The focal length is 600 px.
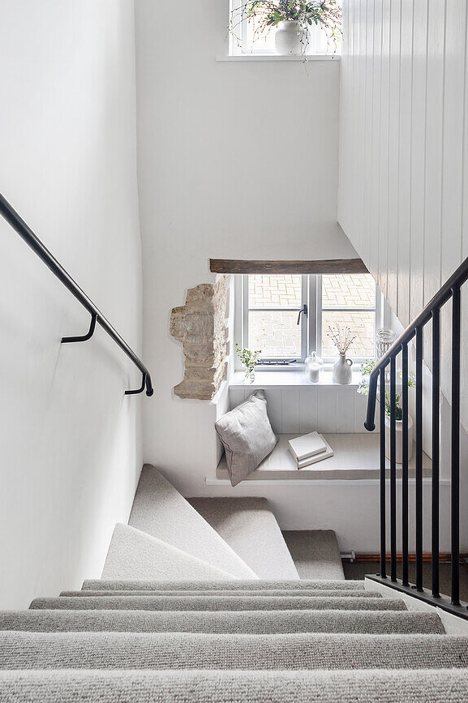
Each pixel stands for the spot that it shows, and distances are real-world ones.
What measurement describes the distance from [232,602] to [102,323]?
3.74 feet

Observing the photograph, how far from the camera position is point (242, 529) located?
3.65 m

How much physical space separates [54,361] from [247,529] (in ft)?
6.99

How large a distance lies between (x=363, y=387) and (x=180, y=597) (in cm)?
272

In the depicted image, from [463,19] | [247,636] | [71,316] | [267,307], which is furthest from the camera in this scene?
[267,307]

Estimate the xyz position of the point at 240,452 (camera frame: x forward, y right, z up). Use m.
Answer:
(3.84, 0.04, -0.63)

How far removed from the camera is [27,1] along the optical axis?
1.65 m

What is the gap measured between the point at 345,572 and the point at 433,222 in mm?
2946

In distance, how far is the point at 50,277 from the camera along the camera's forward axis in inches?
72.2

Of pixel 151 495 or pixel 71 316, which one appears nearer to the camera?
pixel 71 316

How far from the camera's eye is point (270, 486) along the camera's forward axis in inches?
155

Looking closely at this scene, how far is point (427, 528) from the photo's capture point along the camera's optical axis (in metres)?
3.92

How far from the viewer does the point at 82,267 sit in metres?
2.27

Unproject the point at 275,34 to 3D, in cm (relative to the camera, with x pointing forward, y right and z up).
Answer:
(341, 24, 182)

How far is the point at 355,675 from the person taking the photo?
0.77 m

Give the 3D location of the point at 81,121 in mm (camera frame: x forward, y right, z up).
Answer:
(2259, -574, 867)

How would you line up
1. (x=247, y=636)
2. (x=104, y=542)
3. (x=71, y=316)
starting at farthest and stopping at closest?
(x=104, y=542) → (x=71, y=316) → (x=247, y=636)

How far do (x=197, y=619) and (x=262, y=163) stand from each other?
279 centimetres

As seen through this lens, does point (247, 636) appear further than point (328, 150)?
No

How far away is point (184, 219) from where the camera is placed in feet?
11.8

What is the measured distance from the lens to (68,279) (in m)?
1.77

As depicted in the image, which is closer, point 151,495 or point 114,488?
point 114,488

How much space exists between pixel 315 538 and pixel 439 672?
127 inches
